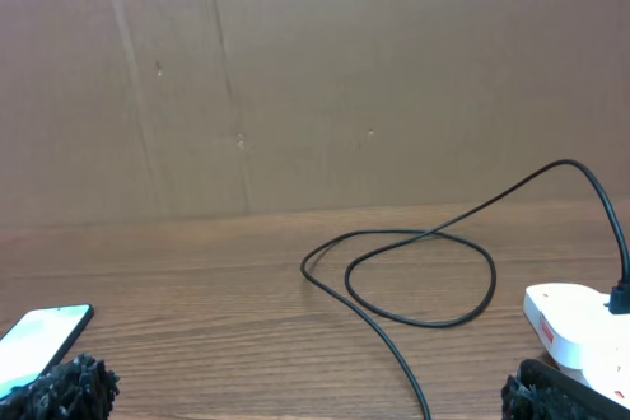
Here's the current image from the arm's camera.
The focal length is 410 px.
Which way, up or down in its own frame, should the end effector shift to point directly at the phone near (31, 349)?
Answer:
In gripper coordinates, the vertical direction toward the phone near (31, 349) is down.
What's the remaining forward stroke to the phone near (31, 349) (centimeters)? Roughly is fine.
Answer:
In the pointing direction, the distance still to close between the jaws and the phone near (31, 349) is 23 cm.
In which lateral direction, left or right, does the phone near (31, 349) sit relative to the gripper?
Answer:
The side of the gripper that the phone near (31, 349) is on is the left.
